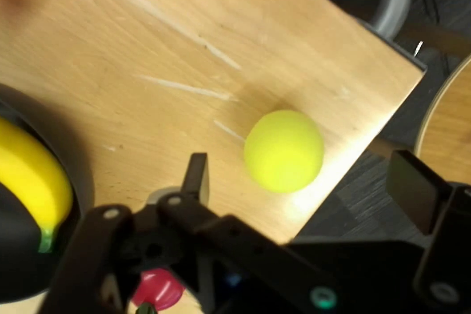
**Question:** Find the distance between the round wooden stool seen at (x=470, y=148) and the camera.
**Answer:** 0.391 m or so.

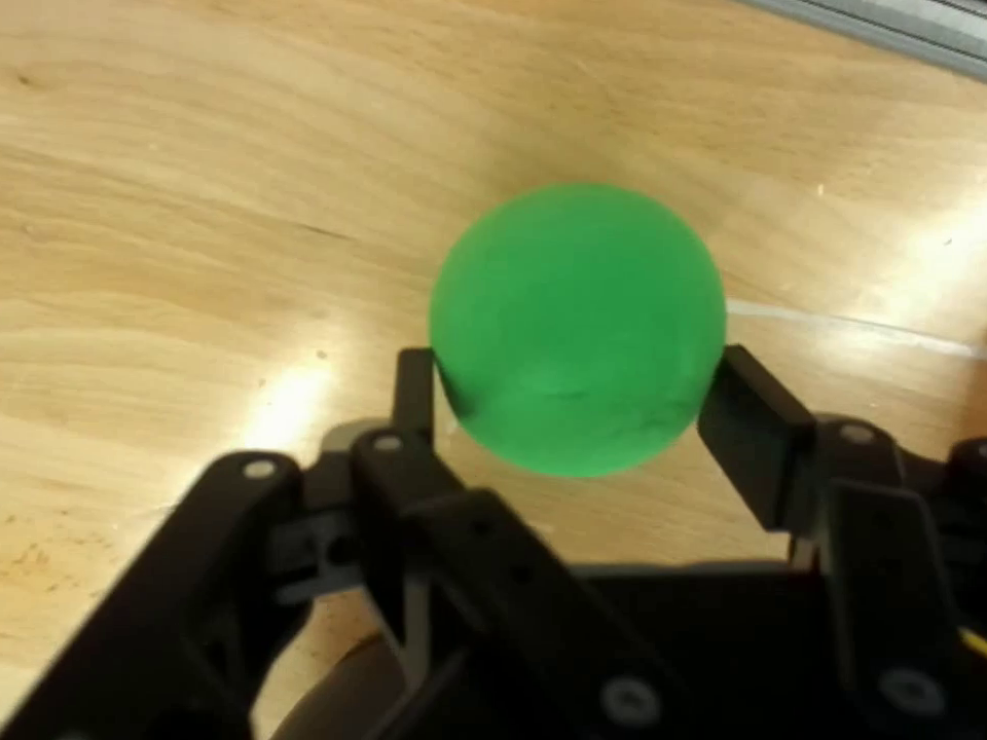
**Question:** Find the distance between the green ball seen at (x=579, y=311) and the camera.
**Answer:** 0.138 m or so.

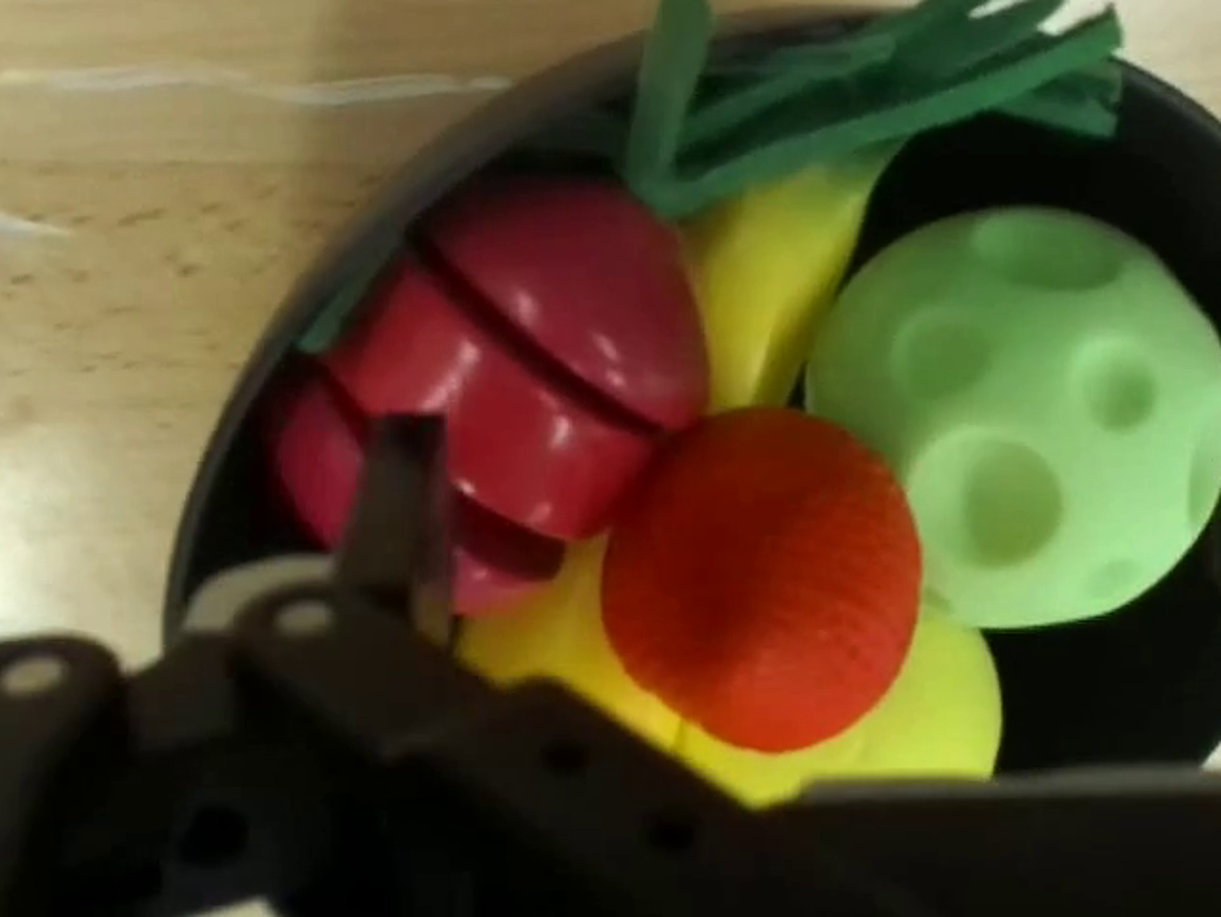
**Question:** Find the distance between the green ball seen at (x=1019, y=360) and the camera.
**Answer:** 0.190 m or so.

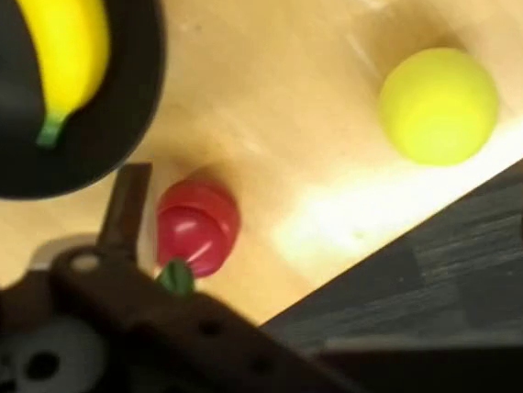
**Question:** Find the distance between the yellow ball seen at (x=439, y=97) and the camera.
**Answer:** 0.321 m or so.

